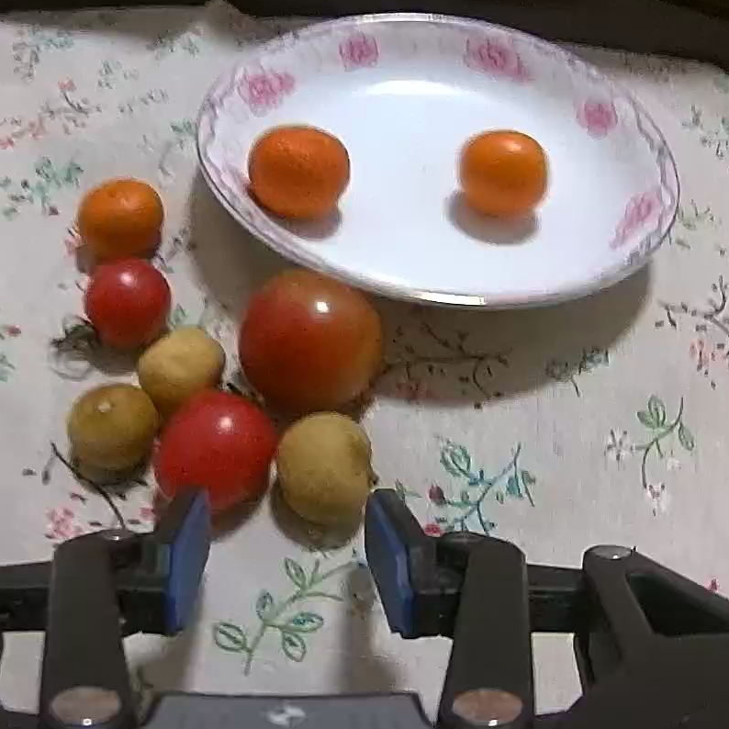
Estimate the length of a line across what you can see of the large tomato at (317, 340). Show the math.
True span ≈ 4.2 cm
Edge pixels: (239, 353), (382, 330)
Span in the image = sqrt((382 - 239)^2 + (353 - 330)^2) = 145 px
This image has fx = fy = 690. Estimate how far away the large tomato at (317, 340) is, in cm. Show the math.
Depth = focal length * true span / span in the image = 690 * 4.2 / 145 = 20.0 cm
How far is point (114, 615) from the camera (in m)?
0.076
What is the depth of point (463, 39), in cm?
29.6
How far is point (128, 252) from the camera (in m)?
0.246
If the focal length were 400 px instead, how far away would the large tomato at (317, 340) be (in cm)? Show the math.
Depth = focal length * true span / span in the image = 400 * 4.2 / 145 = 11.6 cm
